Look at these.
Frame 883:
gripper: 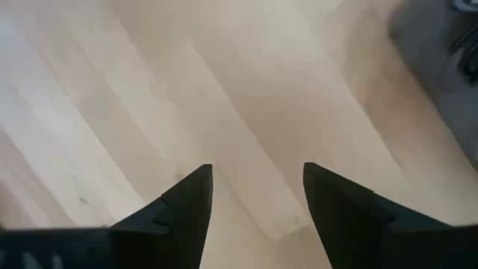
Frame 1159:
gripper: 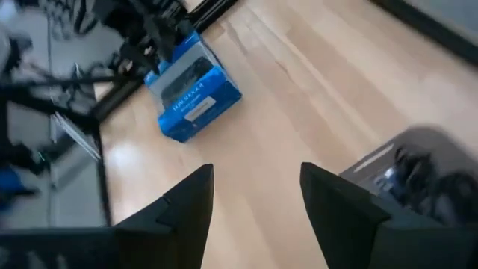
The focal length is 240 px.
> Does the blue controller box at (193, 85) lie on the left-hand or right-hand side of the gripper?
Left
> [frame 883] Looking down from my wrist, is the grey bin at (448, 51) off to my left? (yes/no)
No
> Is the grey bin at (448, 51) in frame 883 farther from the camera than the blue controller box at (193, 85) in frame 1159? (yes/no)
No
